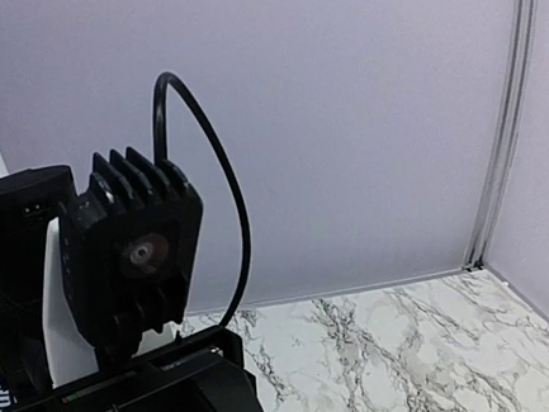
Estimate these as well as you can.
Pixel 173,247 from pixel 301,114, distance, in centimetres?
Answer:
53.6
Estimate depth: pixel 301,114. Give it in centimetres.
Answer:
62.3
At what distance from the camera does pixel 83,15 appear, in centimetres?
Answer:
47.8
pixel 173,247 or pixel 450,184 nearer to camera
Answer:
pixel 173,247
